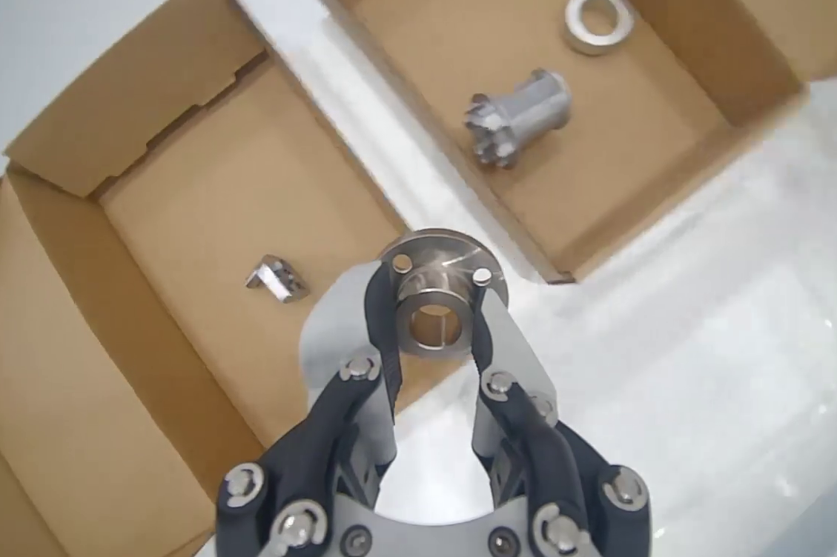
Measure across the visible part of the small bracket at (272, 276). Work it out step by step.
Actual span ≈ 4.3 cm
Opposite edges: (254, 268), (307, 292)
Span in the image = √((307 - 254)² + (292 - 268)²) = 58 px
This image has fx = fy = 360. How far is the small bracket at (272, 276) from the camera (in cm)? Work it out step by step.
Depth = focal length × actual span / span in the image = 360 × 4.3 / 58 = 26.7 cm
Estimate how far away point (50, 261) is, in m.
0.230
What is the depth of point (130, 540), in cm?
25.9
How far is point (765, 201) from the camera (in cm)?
27.0
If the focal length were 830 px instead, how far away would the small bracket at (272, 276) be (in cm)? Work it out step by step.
Depth = focal length × actual span / span in the image = 830 × 4.3 / 58 = 61.5 cm
